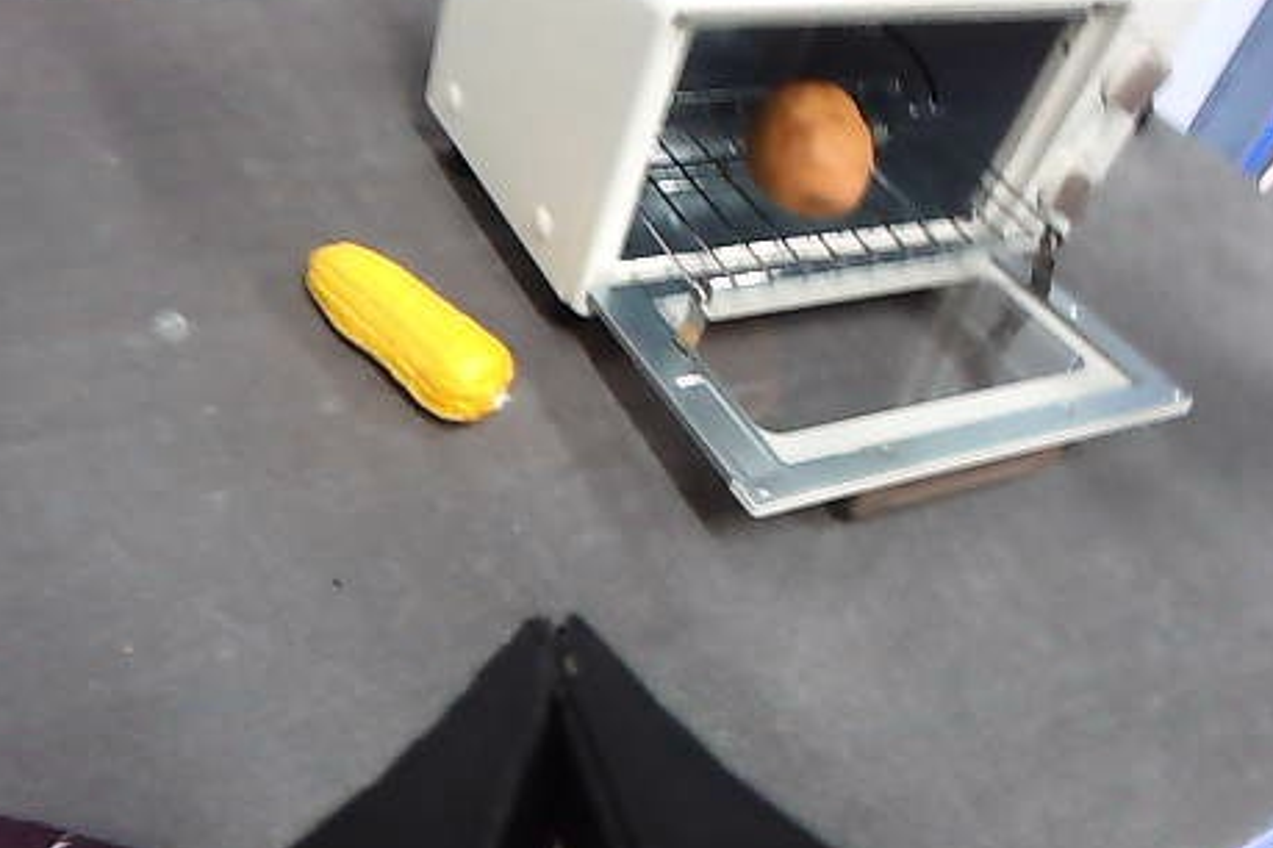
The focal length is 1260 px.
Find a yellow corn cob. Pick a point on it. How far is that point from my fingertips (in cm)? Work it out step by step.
Where the fingertips would meet: at (564, 705), depth: about 12.3 cm
Yellow corn cob: at (450, 361), depth: about 57.9 cm
Ahead = object depth - fingertip depth = 57.9 - 12.3 = 45.6 cm
Right of the fingertips: about -4.9 cm
Down from the fingertips: about -4.9 cm
Straight-line distance = sqrt(ahead^2 + right^2 + down^2) = sqrt(45.6^2 + (-4.9)^2 + (-4.9)^2) = 46.1 cm
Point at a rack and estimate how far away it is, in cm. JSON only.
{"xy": [750, 236], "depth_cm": 72.9}
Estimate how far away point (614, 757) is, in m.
0.097
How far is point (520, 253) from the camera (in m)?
0.711
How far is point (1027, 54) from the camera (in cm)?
71.3
